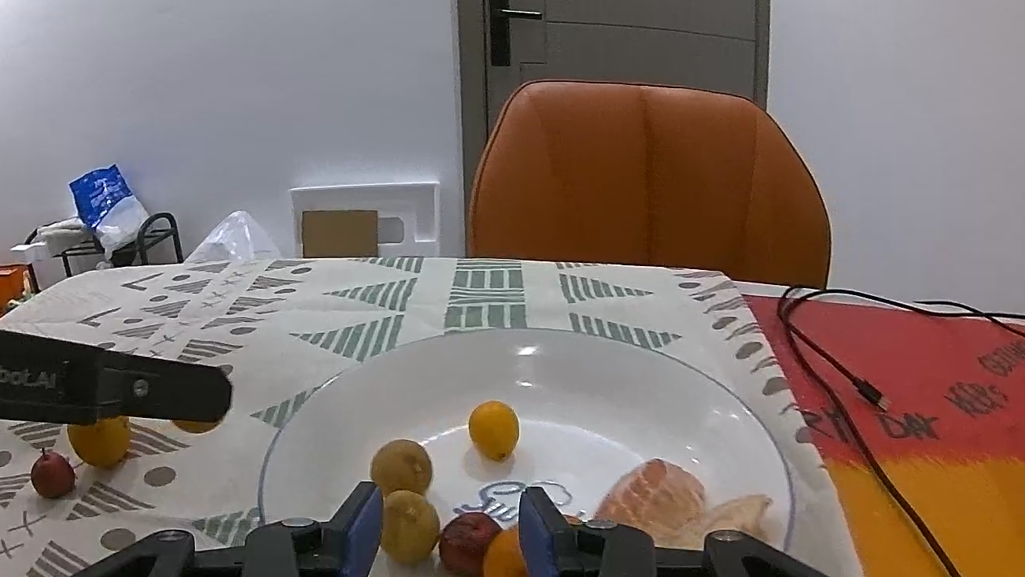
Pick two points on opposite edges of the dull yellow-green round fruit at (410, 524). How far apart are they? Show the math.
Physical size ≈ 2.7 cm
Endpoints: (407, 564), (413, 492)
Size in the image = √((413 − 407)² + (564 − 492)²) = 72 px
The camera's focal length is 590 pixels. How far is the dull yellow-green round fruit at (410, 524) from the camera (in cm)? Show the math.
Depth = focal length × physical size / size in the image = 590 × 2.7 / 72 = 22.1 cm
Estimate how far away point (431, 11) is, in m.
1.454
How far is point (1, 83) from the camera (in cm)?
165.5
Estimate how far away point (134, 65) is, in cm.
160.9
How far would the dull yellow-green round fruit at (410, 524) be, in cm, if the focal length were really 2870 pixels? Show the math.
Depth = focal length × physical size / size in the image = 2870 × 2.7 / 72 = 107.6 cm
